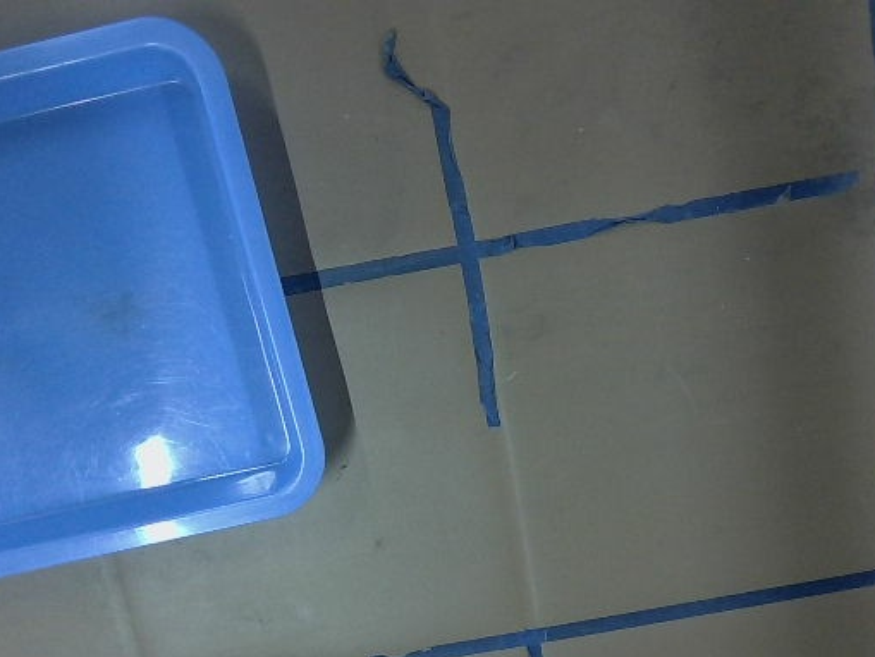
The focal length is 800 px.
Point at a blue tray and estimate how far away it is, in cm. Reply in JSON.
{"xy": [110, 391], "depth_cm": 45.9}
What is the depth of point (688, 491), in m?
0.478
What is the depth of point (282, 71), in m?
0.422
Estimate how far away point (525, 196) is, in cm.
43.8
